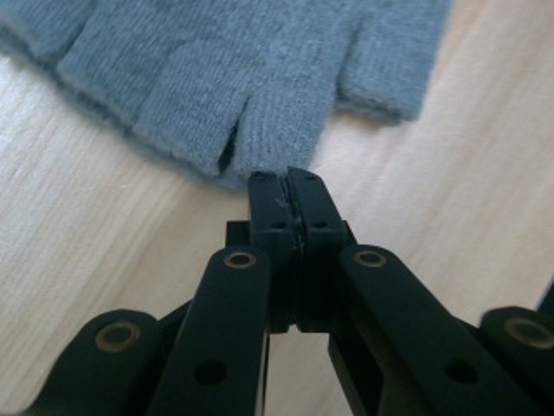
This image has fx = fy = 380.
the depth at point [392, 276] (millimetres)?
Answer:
Close to 72 mm.
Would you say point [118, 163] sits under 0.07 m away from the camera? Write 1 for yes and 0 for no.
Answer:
0
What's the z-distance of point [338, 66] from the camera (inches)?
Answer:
Point [338, 66] sits about 4.6 in away.
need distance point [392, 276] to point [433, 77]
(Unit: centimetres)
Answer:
~9.0 cm
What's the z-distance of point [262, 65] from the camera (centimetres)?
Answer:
Looks like 11.1 cm.
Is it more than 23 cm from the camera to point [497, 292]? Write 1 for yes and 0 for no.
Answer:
0
